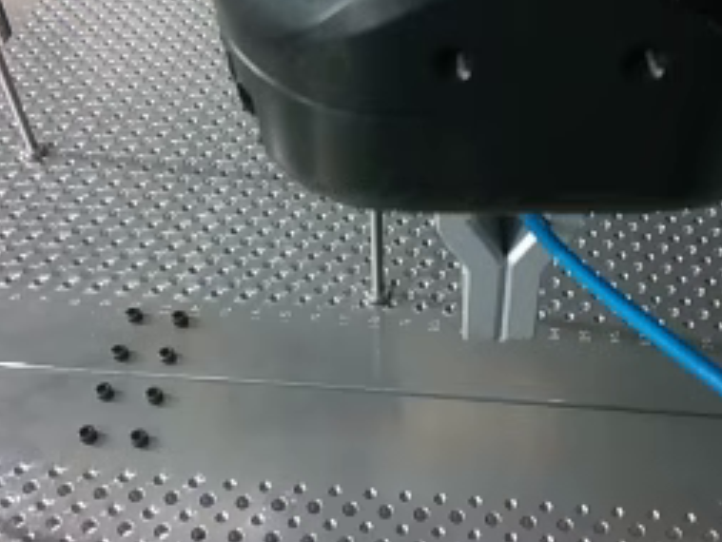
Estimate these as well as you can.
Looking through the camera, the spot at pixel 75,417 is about 21.1 inches away.
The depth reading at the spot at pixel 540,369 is 21.5 inches.
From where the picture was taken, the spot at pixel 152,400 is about 21.2 inches away.
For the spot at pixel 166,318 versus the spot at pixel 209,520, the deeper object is the spot at pixel 166,318.
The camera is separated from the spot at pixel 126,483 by 19.9 inches.
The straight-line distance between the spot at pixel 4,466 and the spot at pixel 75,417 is 1.8 inches.
